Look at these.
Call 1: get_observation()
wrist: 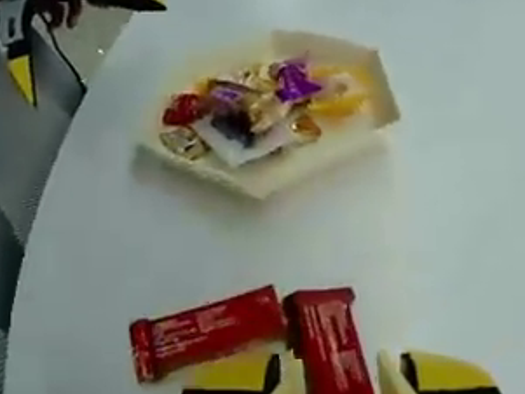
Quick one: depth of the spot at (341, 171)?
10.0 in
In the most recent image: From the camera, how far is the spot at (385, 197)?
9.2 in
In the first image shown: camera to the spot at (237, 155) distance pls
9.8 in
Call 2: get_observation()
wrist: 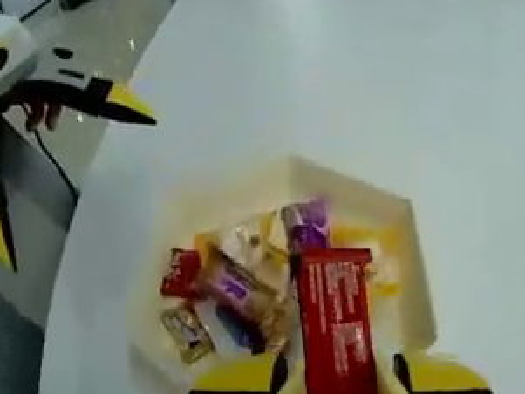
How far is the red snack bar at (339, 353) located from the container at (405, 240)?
5.7 in
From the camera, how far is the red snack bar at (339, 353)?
5.1 in
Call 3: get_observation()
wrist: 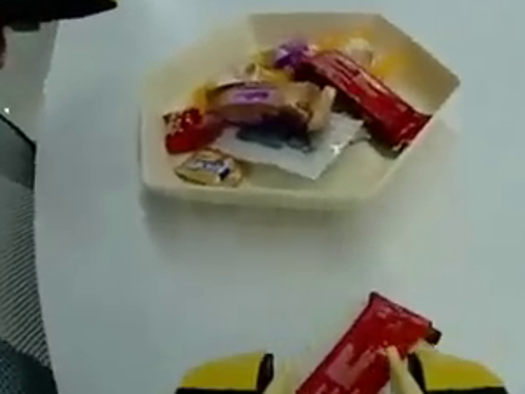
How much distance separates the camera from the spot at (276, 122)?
8.3 in
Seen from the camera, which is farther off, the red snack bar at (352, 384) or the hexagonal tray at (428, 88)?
the hexagonal tray
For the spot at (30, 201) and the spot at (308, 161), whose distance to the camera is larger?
the spot at (30, 201)
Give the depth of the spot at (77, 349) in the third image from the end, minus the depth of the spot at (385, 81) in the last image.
-1.9 in
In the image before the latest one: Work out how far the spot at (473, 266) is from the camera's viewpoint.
9.9 in
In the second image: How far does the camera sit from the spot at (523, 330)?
8.0 in
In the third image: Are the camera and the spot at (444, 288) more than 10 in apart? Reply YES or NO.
NO
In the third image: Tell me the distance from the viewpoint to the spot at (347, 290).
6.6 in
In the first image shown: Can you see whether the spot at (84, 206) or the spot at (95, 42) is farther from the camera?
the spot at (95, 42)
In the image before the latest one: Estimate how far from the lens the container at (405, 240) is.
9.8 in
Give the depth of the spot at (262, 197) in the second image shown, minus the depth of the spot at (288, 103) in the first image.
2.0 in
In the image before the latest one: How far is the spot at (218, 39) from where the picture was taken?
24.5 in
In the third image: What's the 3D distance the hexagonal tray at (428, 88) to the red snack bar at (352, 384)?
7.5 in
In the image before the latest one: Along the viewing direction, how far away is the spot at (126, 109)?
11.5 in
